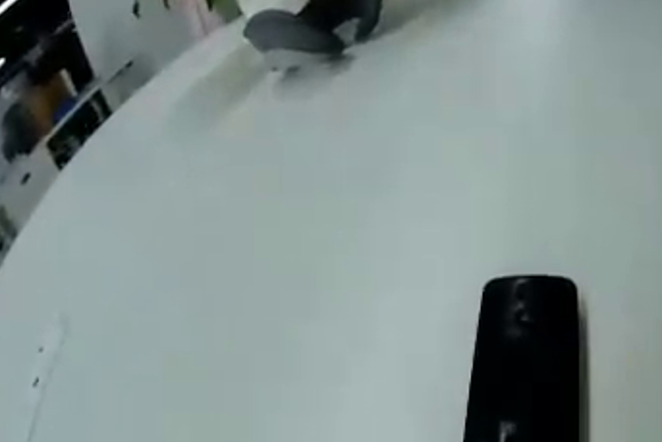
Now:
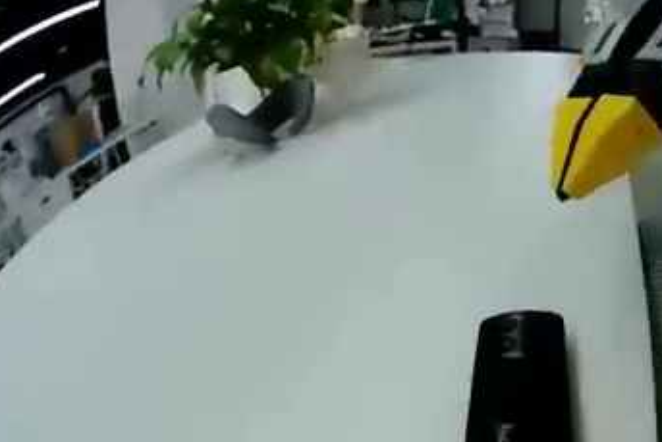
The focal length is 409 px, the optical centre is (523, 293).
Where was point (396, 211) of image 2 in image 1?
[629, 147]
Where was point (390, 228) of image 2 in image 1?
[645, 174]
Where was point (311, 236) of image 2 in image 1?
[536, 183]
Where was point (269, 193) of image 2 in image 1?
[394, 117]
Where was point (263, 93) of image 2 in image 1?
out of view
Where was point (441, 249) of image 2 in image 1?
out of view
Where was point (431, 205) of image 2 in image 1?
out of view
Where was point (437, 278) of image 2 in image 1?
out of view
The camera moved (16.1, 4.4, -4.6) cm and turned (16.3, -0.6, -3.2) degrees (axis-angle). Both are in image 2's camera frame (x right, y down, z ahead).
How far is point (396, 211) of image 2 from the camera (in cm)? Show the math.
Match in image 1: (629, 147)
Lens distortion: too large to triangulate
Depth by eye ≈ 28.5 cm
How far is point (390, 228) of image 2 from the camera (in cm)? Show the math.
Match in image 1: (645, 174)
Lens distortion: too large to triangulate
Depth by eye ≈ 26.5 cm
